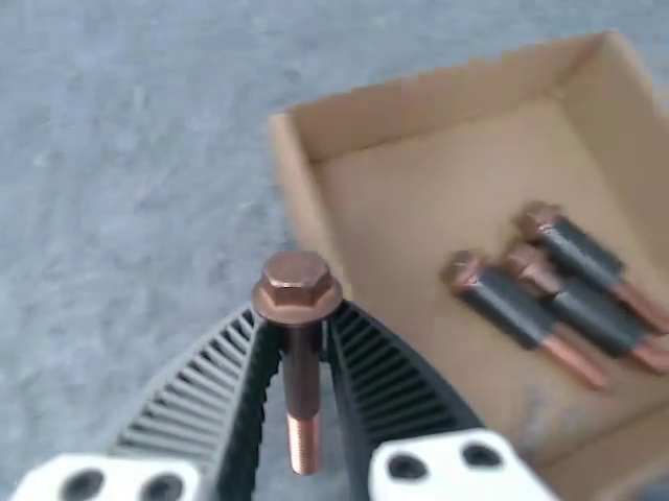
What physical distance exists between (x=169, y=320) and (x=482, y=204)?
0.15 meters

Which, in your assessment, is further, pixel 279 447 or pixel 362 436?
pixel 279 447

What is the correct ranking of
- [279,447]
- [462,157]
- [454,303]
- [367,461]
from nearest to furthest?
1. [367,461]
2. [279,447]
3. [454,303]
4. [462,157]

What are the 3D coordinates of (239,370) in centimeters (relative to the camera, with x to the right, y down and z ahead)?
(-2.0, 2.4, 9.7)

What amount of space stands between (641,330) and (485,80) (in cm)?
12.6

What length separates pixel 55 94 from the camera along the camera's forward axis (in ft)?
0.74

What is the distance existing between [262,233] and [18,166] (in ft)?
0.37

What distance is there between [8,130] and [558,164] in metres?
0.26

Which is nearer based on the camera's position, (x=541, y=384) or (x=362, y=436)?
(x=362, y=436)

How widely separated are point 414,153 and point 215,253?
105 millimetres

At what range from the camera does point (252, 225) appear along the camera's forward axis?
0.21m

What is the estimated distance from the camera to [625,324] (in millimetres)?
187

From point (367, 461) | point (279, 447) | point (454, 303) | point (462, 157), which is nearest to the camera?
point (367, 461)

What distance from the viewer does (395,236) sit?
211mm

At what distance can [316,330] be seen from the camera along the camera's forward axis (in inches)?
4.40

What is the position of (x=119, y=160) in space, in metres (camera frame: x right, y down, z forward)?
(-0.098, -0.042, 0.215)

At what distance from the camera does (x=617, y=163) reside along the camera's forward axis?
0.22 m

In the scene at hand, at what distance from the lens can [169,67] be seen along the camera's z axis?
0.24 m

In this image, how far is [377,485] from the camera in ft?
0.23

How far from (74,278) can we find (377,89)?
5.70 inches

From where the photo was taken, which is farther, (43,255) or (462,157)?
(462,157)

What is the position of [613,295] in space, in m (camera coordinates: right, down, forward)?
(0.115, 0.018, 0.196)

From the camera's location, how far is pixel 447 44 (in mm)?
261
